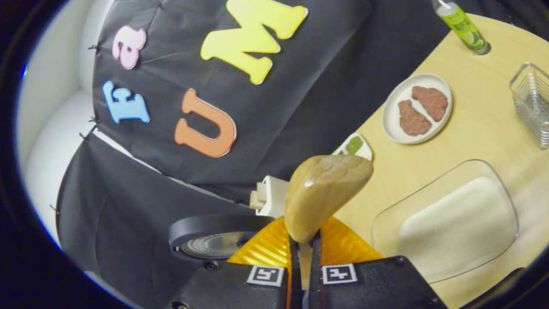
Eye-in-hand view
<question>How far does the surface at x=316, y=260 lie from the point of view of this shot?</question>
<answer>8.2 centimeters</answer>
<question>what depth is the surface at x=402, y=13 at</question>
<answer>35.8 centimeters</answer>
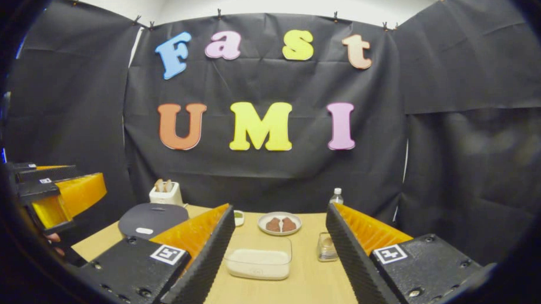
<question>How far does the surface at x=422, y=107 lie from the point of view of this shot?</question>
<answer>86.8 centimeters</answer>
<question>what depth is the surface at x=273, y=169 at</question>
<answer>108.8 centimeters</answer>
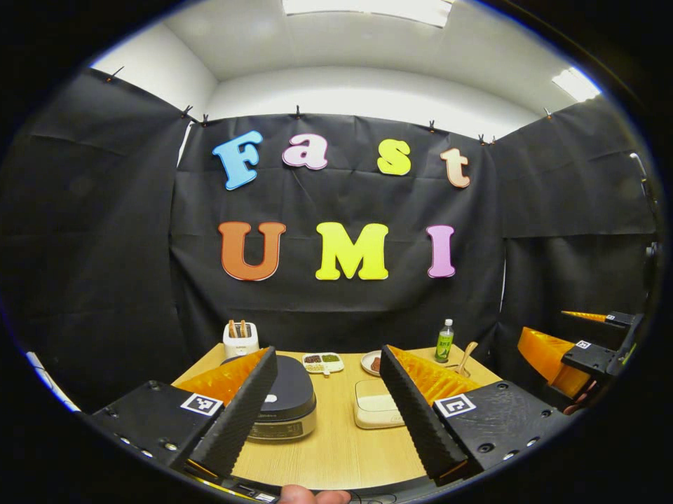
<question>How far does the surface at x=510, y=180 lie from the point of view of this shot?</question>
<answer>95.4 centimeters</answer>
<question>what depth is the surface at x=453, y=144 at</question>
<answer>106.8 centimeters</answer>
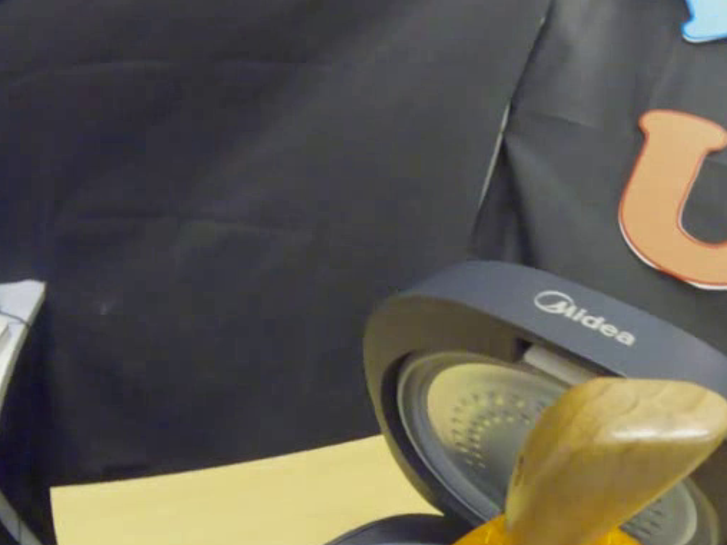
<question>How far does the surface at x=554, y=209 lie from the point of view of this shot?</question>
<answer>71.5 centimeters</answer>
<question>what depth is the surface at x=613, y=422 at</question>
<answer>6.5 centimeters</answer>
